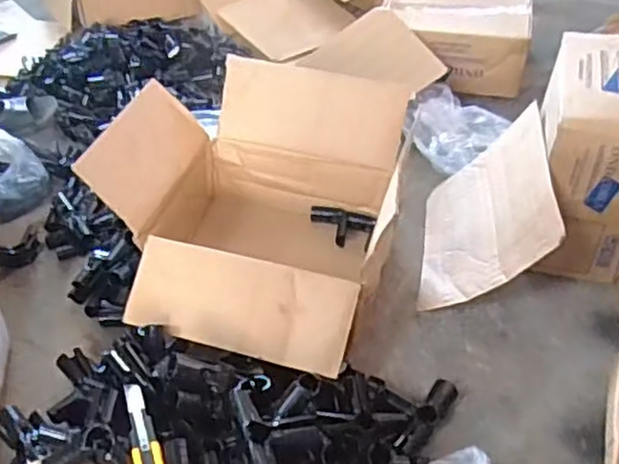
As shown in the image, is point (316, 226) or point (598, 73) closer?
point (598, 73)

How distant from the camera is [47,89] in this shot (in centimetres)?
155.3

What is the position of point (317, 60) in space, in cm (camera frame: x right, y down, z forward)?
(1.6, -37.3, 153.3)

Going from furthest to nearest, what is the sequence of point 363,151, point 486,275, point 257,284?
point 363,151 > point 486,275 > point 257,284

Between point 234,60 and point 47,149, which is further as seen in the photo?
point 47,149

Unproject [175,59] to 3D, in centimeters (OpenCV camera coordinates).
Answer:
(-32.1, -41.1, 165.3)

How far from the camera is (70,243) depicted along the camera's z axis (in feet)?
3.860

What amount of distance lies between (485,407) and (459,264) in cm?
24.6

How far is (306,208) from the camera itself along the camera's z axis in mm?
1227

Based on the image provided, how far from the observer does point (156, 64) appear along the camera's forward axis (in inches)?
64.29

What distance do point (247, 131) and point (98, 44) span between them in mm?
645

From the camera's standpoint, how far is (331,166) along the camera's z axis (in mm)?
1210

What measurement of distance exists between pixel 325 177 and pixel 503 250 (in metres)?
0.328

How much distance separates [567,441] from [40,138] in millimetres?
1133

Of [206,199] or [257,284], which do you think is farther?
[206,199]

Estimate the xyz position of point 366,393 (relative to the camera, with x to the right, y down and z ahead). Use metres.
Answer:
(0.075, 0.217, 0.934)

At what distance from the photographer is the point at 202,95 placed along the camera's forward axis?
62.99 inches

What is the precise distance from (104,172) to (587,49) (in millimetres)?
805

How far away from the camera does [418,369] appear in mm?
1017

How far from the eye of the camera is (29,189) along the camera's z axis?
4.050 ft

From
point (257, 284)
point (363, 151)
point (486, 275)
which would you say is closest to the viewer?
point (257, 284)

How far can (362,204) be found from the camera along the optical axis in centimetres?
120.6

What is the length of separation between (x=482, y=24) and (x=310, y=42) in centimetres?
44.5
